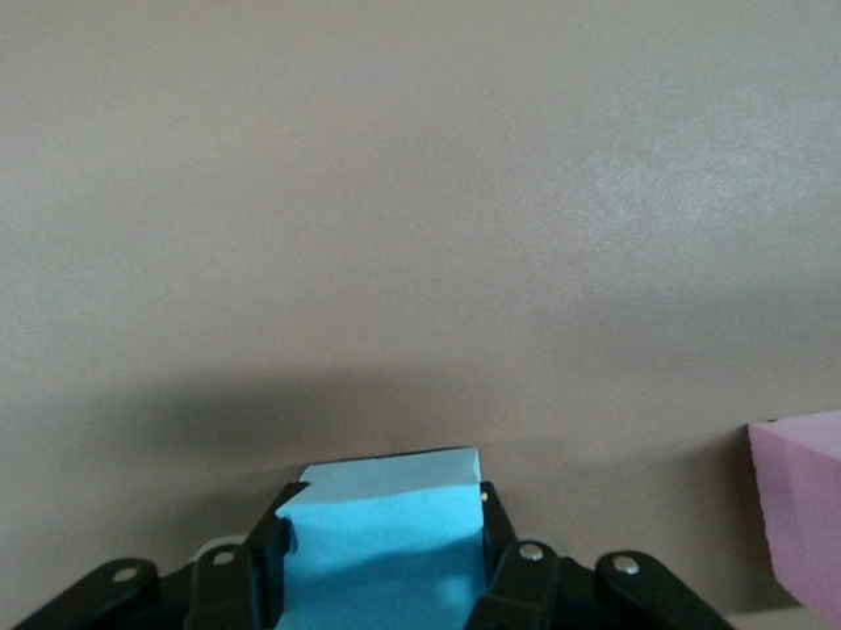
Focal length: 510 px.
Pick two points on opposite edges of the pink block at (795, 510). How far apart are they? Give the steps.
True size ≈ 6.2 cm
Edge pixels: (795, 418), (795, 595)
Apparent size = 595 − 418 = 177 px
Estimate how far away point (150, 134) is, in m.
0.20
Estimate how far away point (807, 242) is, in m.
0.18
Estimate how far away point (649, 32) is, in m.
0.18
